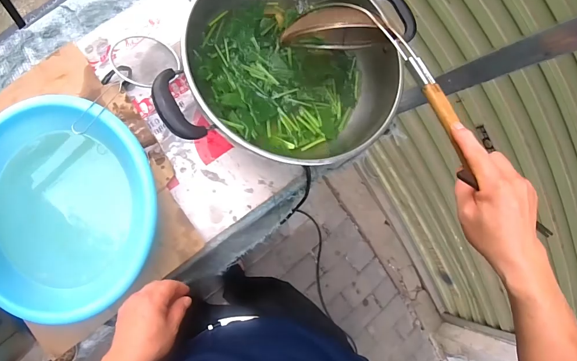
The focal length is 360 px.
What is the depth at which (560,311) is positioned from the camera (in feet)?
0.964

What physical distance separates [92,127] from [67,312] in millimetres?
287

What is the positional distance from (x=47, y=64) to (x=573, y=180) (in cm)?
123.1

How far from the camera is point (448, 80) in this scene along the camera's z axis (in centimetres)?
54.7

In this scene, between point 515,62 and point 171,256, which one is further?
point 171,256

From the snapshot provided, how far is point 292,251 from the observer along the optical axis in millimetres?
1534

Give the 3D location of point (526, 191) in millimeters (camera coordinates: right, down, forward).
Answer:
(245, 7, 307)

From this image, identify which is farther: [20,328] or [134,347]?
[20,328]

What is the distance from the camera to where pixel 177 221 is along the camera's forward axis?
0.598 meters

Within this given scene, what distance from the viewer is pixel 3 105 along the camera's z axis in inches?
19.99

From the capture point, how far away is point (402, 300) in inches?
67.02

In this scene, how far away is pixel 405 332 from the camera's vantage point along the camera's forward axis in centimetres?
169.8

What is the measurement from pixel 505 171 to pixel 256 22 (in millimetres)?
458

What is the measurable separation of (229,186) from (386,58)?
358 millimetres

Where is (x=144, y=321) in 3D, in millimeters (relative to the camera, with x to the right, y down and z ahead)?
(-179, 174, 395)

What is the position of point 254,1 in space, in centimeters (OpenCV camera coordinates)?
(-5.6, -31.5, 57.4)

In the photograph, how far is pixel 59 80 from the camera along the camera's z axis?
0.548 metres

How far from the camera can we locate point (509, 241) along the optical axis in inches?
12.17

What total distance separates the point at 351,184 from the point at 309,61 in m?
1.108

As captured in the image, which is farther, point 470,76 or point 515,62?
point 470,76

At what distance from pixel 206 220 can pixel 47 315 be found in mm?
327
